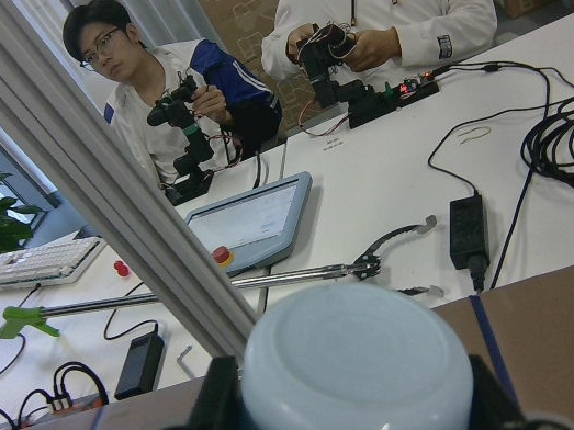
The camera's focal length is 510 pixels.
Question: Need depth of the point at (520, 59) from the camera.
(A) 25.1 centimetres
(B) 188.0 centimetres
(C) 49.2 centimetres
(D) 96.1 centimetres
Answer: (D) 96.1 centimetres

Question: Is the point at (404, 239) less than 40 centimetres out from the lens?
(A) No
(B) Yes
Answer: (A) No

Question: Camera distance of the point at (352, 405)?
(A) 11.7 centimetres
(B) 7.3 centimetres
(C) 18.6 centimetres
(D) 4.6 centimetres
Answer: (A) 11.7 centimetres

